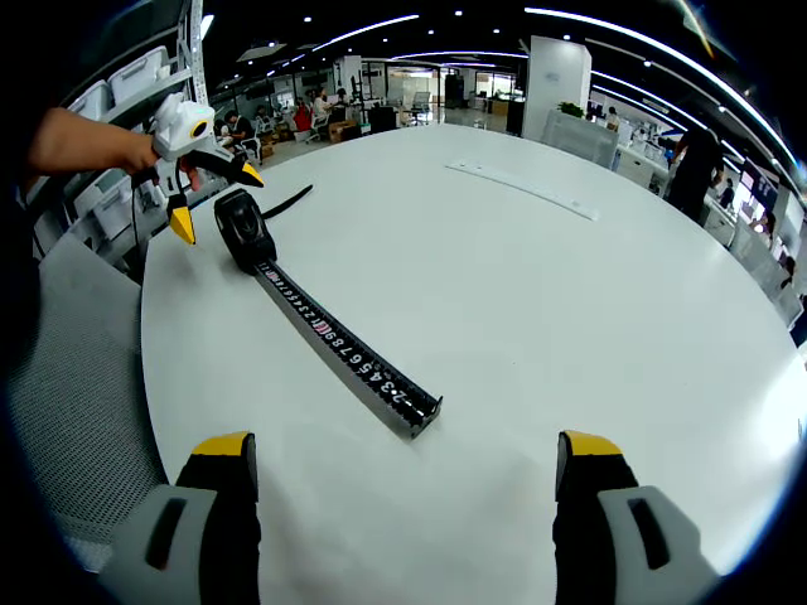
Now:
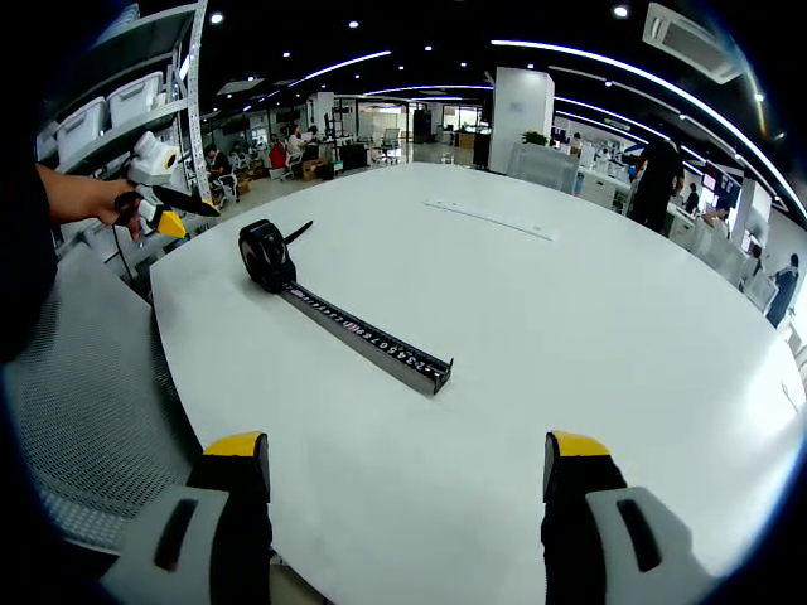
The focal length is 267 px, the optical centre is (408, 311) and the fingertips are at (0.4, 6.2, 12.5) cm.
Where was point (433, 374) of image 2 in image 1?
[416, 412]
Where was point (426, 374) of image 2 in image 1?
[405, 411]
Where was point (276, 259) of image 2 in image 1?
[249, 235]
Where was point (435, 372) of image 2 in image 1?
[419, 409]
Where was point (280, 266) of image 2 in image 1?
[255, 243]
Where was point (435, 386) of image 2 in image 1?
[417, 428]
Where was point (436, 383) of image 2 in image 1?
[420, 425]
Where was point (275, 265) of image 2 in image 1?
[248, 242]
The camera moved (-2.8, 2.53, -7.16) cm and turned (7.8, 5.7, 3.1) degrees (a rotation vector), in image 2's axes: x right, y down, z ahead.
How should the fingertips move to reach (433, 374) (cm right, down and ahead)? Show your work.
Same point in image 1: (416, 412)
Lens distortion: small
With the camera's turn undone = (416, 412) rotated by (-7.8, -5.7, -3.1) degrees = (396, 456)
Parallax in y = 456 − 374 = 82 px
Pixels from centre = 456 − 311 = 145 px
Depth = (focal length × move down − pixels from centre × move ahead) ÷ parallax = (267 × 2.53 − 145 × (-7.16)) ÷ 82 = (675.51 − (-1038.2)) ÷ 82 = 1713.71 ÷ 82 = 20.9 cm
Right of the camera = (x − centre x) × depth ÷ focal length = (433 − 408) × 20.9 ÷ 267 = 2.0 cm
Down from the camera = (y − centre y) × depth ÷ focal length = (374 − 311) × 20.9 ÷ 267 = 4.9 cm
Offset = (right, down, depth) − fingertips = (2.0, 4.9, 20.9) − (0.4, 6.2, 12.5) = (1.6, -1.3, 8.4) cm
Would closing now pinch that exact spot? no
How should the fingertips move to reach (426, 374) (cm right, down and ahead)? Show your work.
Same point in image 1: (405, 411)
Lens distortion: small
With the camera's turn undone = (405, 411) rotated by (-7.8, -5.7, -3.1) degrees = (384, 456)
Parallax in y = 456 − 374 = 82 px
Pixels from centre = 456 − 311 = 145 px
Depth = (focal length × move down − pixels from centre × move ahead) ÷ parallax = (267 × 2.53 − 145 × (-7.16)) ÷ 82 = (675.51 − (-1038.2)) ÷ 82 = 1713.71 ÷ 82 = 20.9 cm
Right of the camera ≈ 1.5 cm
Down from the camera ≈ 5.1 cm
Offset = (right, down, depth) − fingertips = (1.5, 5.1, 20.9) − (0.4, 6.2, 12.5) = (1.1, -1.1, 8.4) cm
Would closing now pinch that exact spot? no
